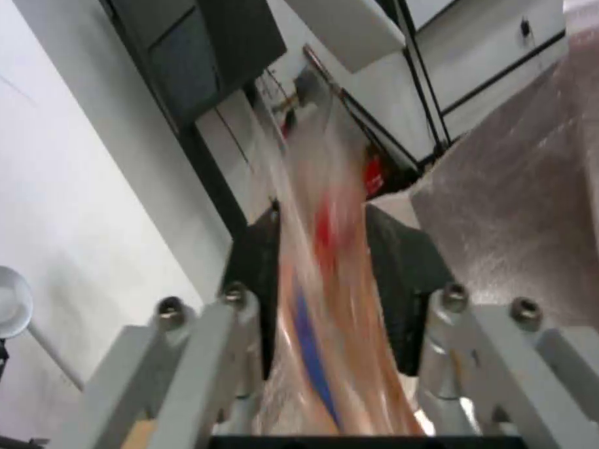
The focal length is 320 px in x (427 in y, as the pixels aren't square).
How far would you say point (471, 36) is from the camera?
2.29 m

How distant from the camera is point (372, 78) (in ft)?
8.02

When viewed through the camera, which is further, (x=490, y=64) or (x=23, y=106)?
(x=490, y=64)

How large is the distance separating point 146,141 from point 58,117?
0.552 feet

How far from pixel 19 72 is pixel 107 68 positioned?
15.5 cm

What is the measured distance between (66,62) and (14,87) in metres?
0.11

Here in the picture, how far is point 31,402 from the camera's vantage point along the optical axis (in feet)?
3.06

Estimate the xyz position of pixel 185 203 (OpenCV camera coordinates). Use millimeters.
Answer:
(-288, -39, 809)

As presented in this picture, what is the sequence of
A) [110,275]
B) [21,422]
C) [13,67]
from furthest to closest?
1. [21,422]
2. [110,275]
3. [13,67]

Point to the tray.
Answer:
(324, 287)

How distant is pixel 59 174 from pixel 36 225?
0.15m

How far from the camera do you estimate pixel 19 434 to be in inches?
37.69

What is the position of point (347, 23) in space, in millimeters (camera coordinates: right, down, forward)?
(204, -637, 1358)

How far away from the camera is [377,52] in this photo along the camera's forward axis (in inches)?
56.65

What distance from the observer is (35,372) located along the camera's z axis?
0.90 m

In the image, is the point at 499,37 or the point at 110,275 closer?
the point at 110,275

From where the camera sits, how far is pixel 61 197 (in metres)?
0.72

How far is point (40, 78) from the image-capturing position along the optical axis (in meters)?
0.62
